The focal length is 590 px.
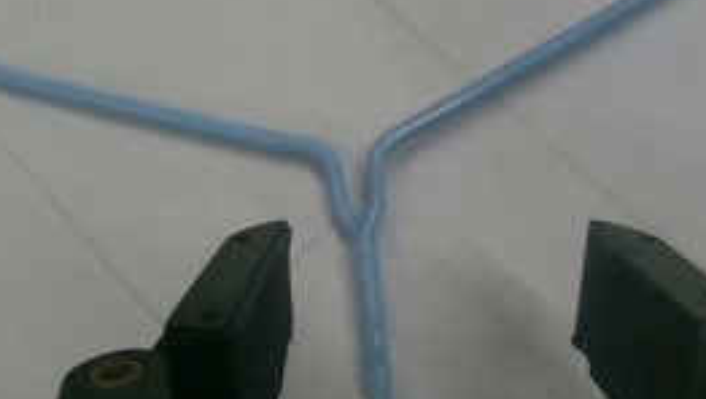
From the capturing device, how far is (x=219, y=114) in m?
0.148

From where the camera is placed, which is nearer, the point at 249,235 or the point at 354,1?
the point at 249,235

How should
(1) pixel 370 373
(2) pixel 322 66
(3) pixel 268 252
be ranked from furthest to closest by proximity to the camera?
(2) pixel 322 66 > (1) pixel 370 373 > (3) pixel 268 252

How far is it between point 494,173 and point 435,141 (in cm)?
1.6

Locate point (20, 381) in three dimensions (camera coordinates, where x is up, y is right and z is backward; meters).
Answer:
(-0.041, -0.074, -0.131)

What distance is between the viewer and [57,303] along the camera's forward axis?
5.37 inches

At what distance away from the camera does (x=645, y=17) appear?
145 millimetres

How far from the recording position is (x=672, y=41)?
5.60 inches

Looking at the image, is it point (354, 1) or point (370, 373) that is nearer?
point (370, 373)

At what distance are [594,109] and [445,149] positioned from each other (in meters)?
0.037

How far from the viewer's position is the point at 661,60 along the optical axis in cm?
14.1

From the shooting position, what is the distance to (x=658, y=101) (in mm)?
138

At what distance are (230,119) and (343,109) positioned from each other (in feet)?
0.091

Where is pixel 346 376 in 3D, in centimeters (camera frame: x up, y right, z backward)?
(-3.8, -0.1, -12.5)

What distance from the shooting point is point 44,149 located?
0.489 ft

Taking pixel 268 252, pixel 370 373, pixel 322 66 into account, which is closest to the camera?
pixel 268 252

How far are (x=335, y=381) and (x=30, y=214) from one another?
84 mm

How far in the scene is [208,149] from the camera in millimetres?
145

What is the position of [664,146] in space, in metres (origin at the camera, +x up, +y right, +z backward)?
(0.012, 0.073, -0.134)

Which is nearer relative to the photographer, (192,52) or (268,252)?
(268,252)

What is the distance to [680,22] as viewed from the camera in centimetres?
14.4

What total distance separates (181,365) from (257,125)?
3.41 inches
